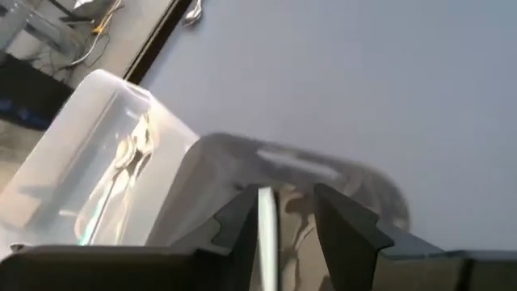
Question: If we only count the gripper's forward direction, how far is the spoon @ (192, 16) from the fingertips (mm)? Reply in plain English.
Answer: Along the tool axis, the spoon @ (192, 16) sits beyond the tool tip by 324 millimeters.

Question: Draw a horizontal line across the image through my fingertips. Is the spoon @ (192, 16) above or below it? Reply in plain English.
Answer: In the image, the spoon @ (192, 16) is above the fingertips.

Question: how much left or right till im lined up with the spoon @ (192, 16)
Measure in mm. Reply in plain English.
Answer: The side-to-side move that centers the gripper on the spoon @ (192, 16) is 111 millimeters left.

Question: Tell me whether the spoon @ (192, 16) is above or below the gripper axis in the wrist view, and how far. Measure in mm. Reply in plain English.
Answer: To line the gripper up with the spoon @ (192, 16) in its own frame, it must move 106 millimeters up.

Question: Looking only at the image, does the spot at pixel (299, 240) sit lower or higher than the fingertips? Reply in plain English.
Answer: The spot at pixel (299, 240) is lower in the image.

